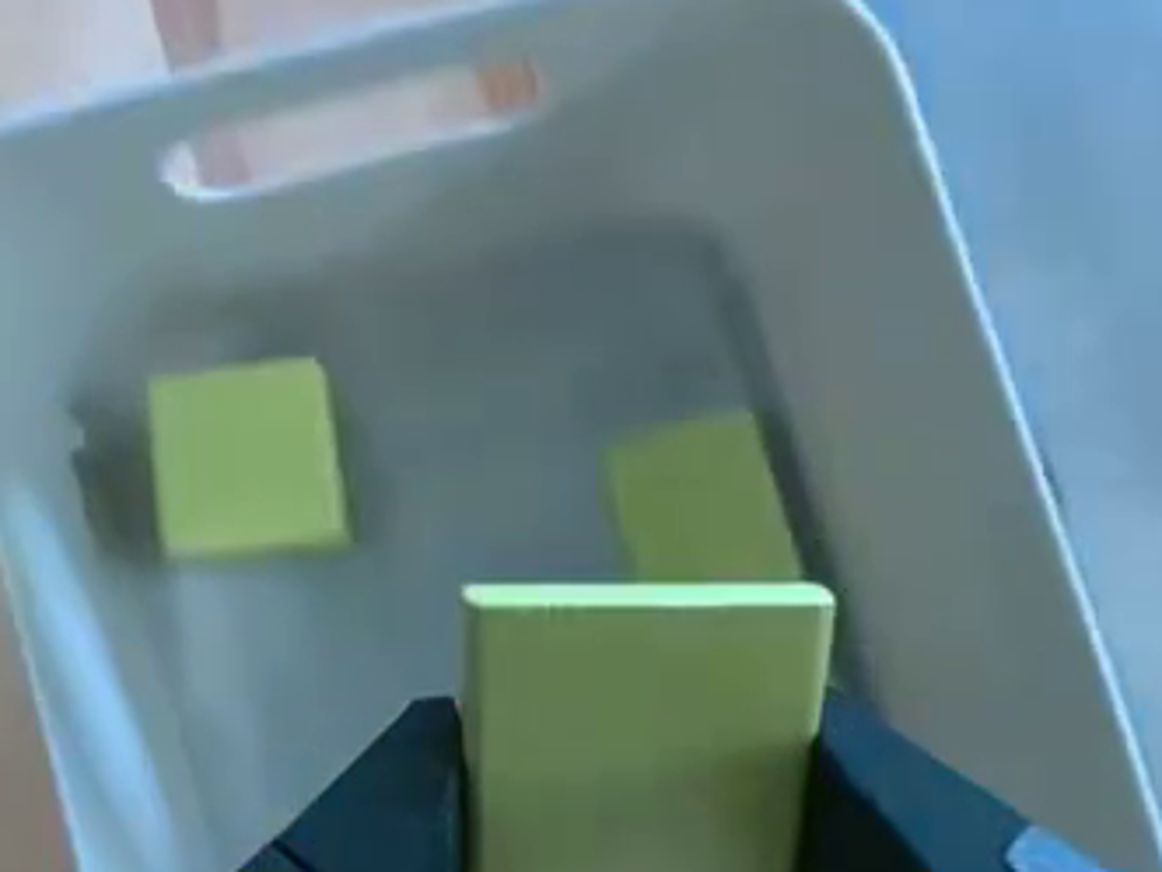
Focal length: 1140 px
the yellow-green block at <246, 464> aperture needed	2.9 cm.
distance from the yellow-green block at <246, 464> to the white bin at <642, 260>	9.0 cm.
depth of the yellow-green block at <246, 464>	18.7 cm.
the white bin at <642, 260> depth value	22.5 cm.
